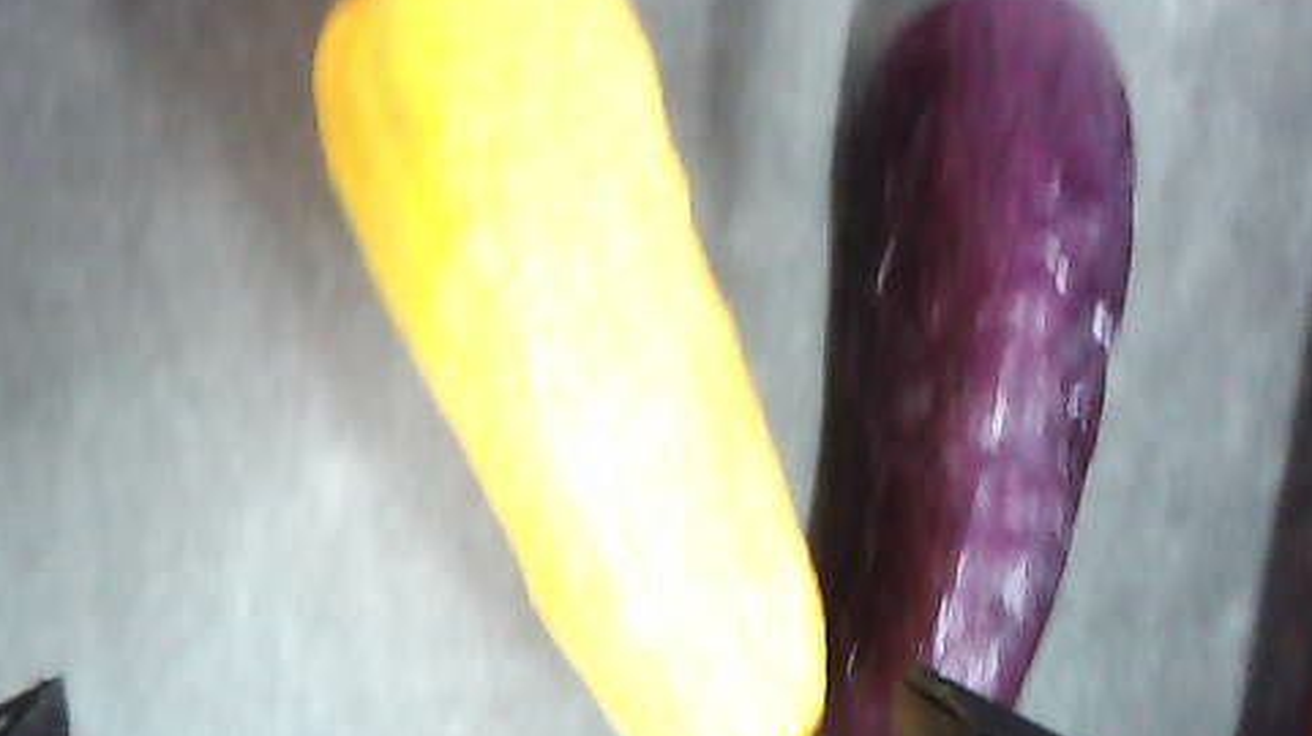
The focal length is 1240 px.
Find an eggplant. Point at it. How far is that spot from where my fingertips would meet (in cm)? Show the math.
Where the fingertips would meet: pixel (486, 714), depth: about 13.3 cm
Eggplant: pixel (986, 382), depth: about 19.2 cm
Forward = object depth - fingertip depth = 19.2 - 13.3 = 5.9 cm
Right of the fingertips: about 7.7 cm
Down from the fingertips: about -4.0 cm
Distance = sqrt(forward^2 + right^2 + down^2) = sqrt(5.9^2 + 7.7^2 + (-4.0)^2) = 10.5 cm
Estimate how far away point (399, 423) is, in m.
0.190
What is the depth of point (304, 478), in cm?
18.5
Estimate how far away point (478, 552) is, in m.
0.199
